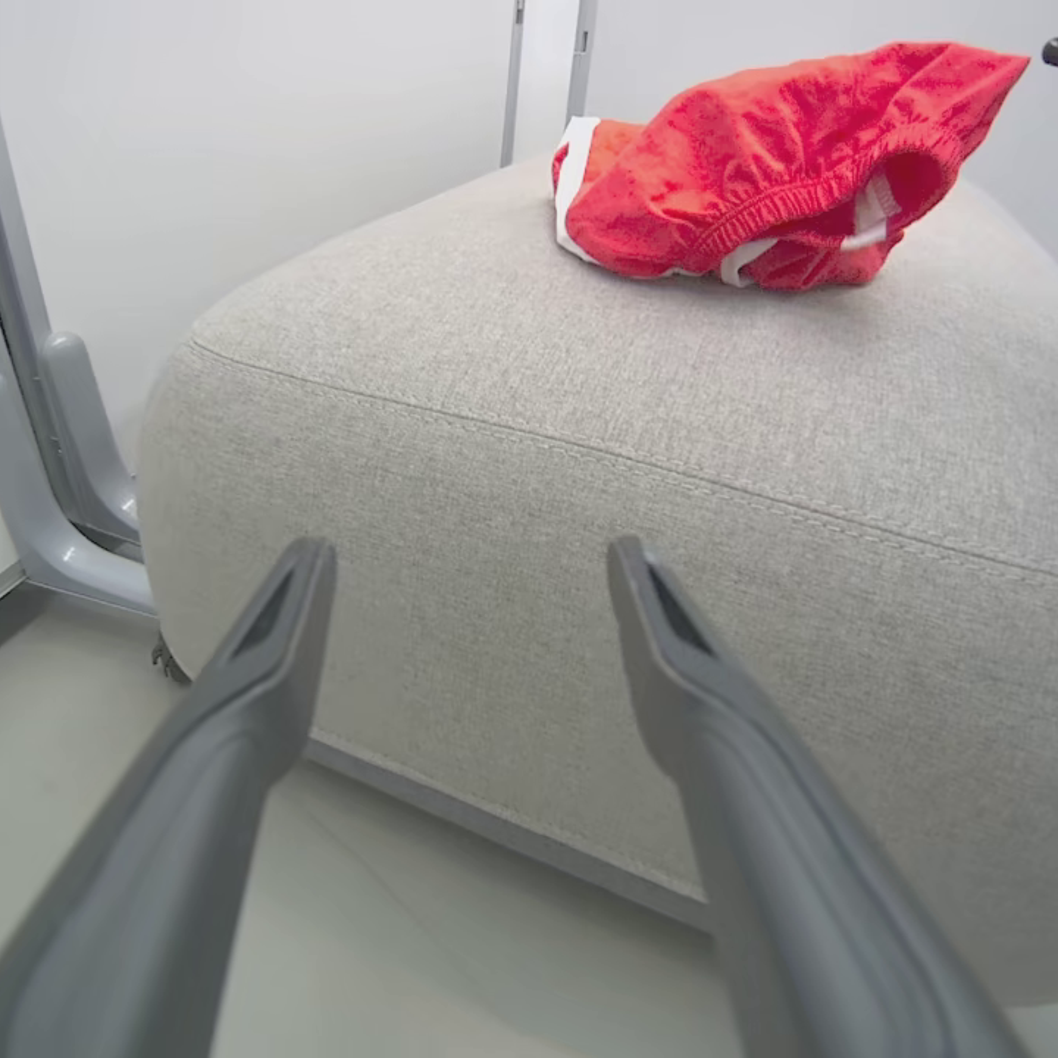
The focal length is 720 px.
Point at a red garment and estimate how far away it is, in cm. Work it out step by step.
Location: (766, 188)
Edges: (778, 68), (817, 284)
Apparent span = √((817 - 778)² + (284 - 68)²) = 219 px
Physical span ≈ 10.2 cm
Distance = focal length · physical span / apparent span = 720 · 10.2 / 219 = 33.5 cm
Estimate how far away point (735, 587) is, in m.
0.271
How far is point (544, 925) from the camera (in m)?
0.453
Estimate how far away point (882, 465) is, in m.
0.271
